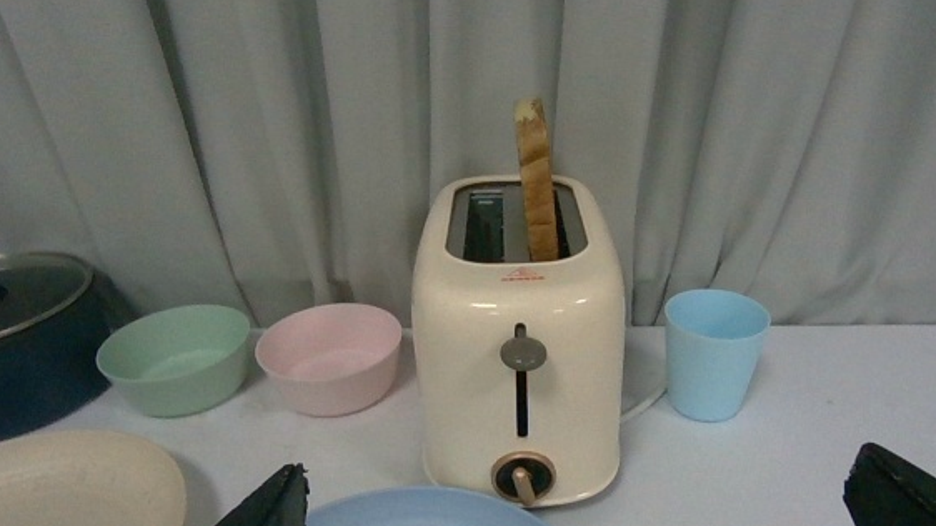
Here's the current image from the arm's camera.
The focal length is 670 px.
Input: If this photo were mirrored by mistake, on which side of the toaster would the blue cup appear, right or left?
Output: left
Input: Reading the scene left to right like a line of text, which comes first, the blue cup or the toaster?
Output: the toaster
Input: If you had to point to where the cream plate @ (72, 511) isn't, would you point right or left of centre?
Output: right
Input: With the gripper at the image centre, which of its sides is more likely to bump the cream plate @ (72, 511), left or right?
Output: left
